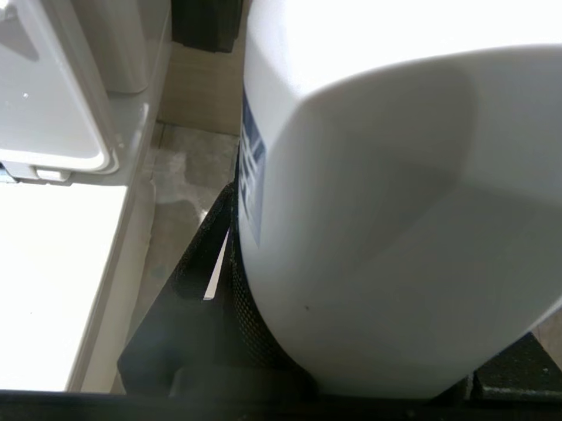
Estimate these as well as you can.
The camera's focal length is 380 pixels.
> Determine whether the point at x=8, y=204 is positioned farther from the camera than the point at x=2, y=125.
yes
> Depth estimate for the point at x=38, y=175, please.
321 millimetres
> Depth to the point at x=81, y=361, please.
307 millimetres
> The point at x=10, y=104 — depth?
251 millimetres
